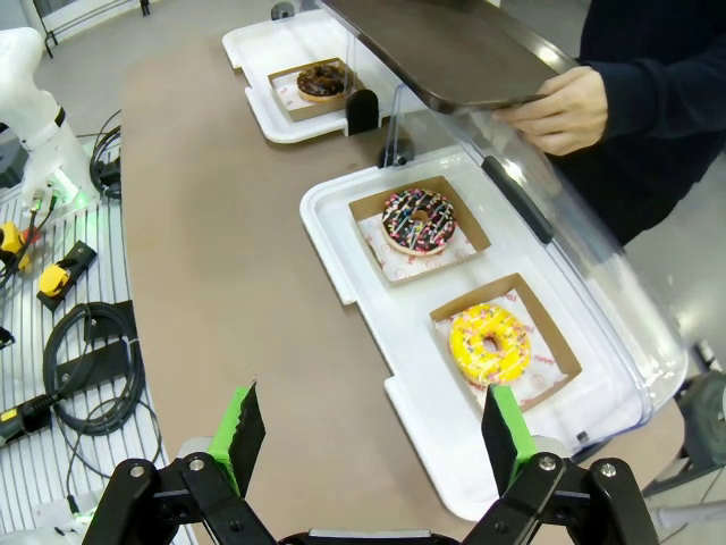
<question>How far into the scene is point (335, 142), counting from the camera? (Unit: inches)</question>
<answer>around 25 in</answer>
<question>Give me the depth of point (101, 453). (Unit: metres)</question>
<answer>around 0.51 m</answer>
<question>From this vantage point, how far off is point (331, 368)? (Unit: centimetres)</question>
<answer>around 45 cm</answer>
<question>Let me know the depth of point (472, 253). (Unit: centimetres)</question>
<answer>around 49 cm</answer>
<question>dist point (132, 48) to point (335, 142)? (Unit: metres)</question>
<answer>around 2.85 m</answer>
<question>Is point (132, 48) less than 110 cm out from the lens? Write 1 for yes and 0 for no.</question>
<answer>0</answer>
